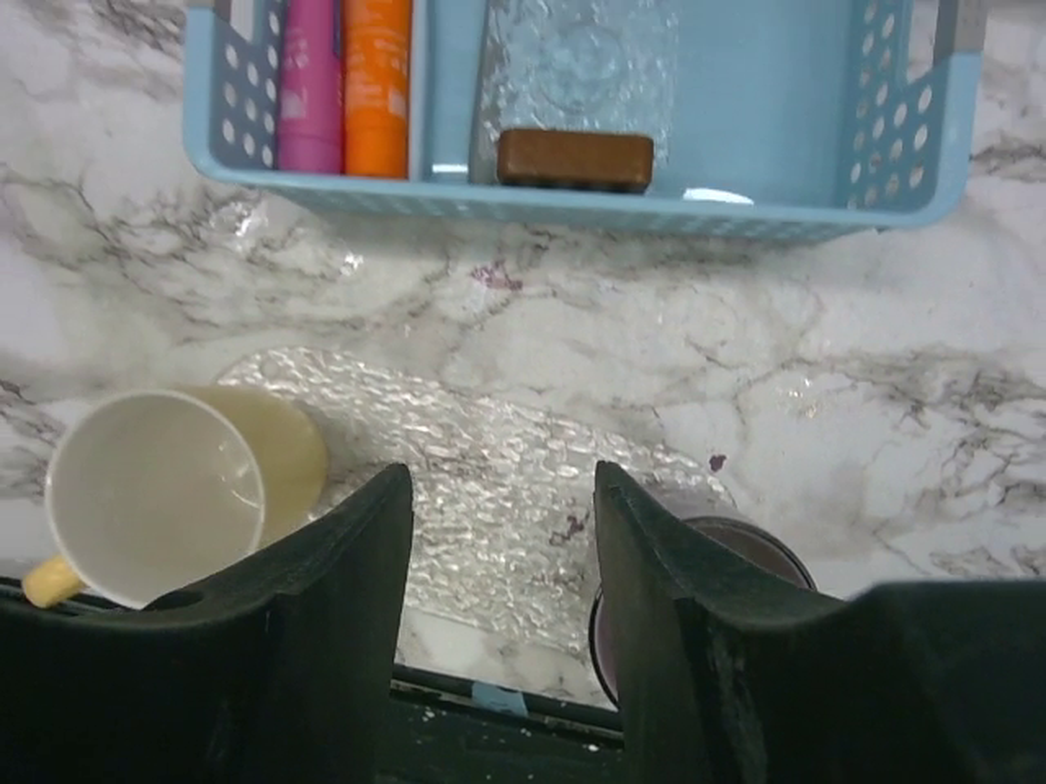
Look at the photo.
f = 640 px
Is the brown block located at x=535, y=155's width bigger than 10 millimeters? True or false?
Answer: true
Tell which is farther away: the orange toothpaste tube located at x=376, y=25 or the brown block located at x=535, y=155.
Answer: the orange toothpaste tube
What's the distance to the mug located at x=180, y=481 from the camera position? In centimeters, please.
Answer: 29.3 centimeters
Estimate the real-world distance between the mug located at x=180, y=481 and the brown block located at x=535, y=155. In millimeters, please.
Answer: 214 millimeters
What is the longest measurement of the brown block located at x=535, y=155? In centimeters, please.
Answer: 5.9 centimeters
